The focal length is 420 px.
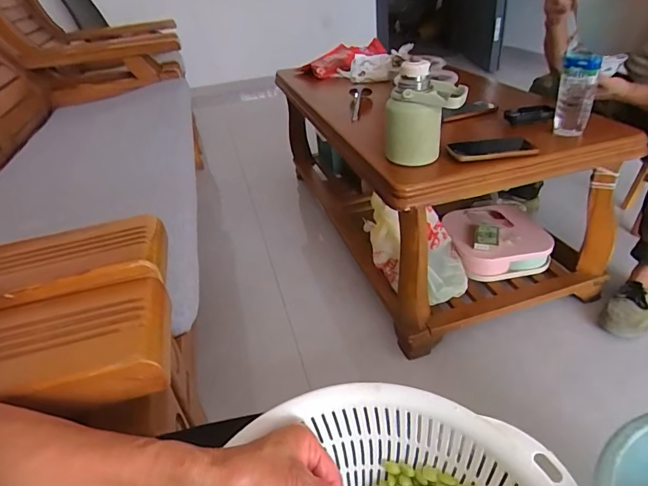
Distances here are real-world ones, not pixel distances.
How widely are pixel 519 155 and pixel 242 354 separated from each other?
856 mm

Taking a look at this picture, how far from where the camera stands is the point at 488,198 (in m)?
1.219

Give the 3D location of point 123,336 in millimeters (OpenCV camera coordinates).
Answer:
(-156, 73, 334)

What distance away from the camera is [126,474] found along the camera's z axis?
263 millimetres

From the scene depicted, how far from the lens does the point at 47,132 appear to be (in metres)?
1.380

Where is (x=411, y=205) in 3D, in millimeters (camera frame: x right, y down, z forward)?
(155, -67, 748)

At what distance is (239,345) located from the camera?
1.192 meters

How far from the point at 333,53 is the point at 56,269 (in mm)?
1344

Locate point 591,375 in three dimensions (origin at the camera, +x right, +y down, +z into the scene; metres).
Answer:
(0.598, 0.296, 0.933)

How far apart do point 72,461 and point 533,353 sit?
3.249 feet

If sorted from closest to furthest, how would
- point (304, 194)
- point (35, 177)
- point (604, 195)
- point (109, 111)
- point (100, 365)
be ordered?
point (100, 365) → point (604, 195) → point (35, 177) → point (109, 111) → point (304, 194)

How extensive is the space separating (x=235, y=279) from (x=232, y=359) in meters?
0.229

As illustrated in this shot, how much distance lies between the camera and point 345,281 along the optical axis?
4.431ft

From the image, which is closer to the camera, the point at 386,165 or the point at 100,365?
the point at 100,365

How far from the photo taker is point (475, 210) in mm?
1164

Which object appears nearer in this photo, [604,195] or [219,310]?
[604,195]

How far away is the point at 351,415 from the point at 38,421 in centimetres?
21.5

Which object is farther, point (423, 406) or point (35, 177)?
point (35, 177)

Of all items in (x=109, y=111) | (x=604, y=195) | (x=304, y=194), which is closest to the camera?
(x=604, y=195)

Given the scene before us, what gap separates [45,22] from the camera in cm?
215.1

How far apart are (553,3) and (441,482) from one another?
3.173ft

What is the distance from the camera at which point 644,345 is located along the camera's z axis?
2.954 feet

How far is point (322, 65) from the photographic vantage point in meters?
1.471
